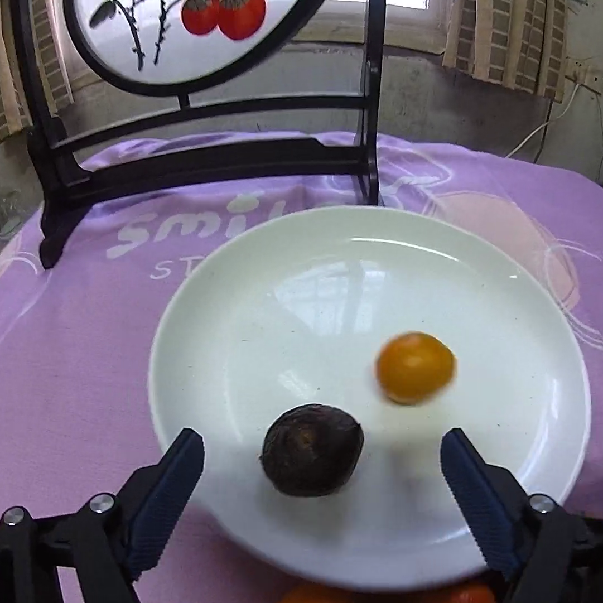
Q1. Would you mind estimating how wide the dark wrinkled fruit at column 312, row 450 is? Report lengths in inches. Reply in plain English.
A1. Close to 1.7 in.

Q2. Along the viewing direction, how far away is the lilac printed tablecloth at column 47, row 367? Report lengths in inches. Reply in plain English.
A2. Close to 7.7 in.

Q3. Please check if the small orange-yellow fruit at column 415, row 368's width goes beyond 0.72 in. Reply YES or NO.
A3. YES

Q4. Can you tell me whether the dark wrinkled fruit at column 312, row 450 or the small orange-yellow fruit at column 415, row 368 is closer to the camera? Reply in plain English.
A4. The dark wrinkled fruit is closest.

